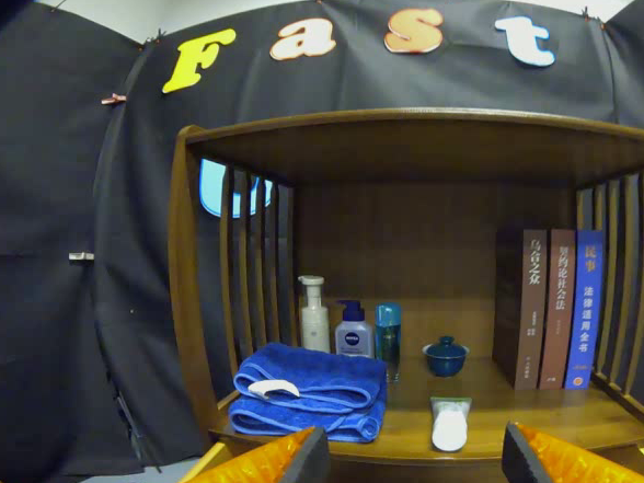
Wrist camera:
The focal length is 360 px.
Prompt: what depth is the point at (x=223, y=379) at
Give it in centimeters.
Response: 111.9 cm.

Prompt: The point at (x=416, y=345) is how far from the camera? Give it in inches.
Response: 25.0 in.

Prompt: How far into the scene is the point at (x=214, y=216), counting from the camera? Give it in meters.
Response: 1.104 m.

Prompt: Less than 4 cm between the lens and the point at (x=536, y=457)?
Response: No.

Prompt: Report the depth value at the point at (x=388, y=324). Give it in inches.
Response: 20.5 in.

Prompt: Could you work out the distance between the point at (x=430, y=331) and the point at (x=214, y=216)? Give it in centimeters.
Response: 77.9 cm.

